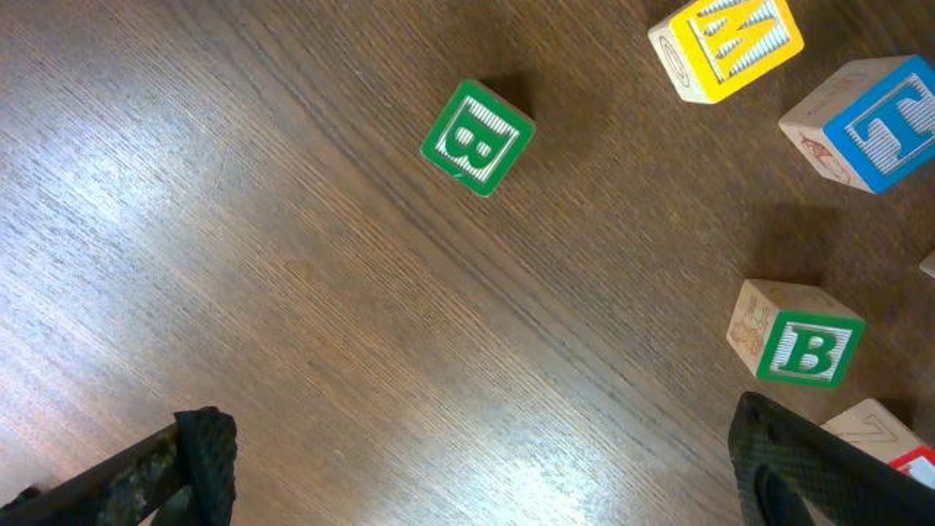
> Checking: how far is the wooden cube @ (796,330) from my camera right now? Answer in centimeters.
17.2
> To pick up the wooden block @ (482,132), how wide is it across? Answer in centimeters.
3.0
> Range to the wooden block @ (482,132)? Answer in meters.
0.163
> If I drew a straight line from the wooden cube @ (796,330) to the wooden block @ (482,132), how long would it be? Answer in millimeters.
135
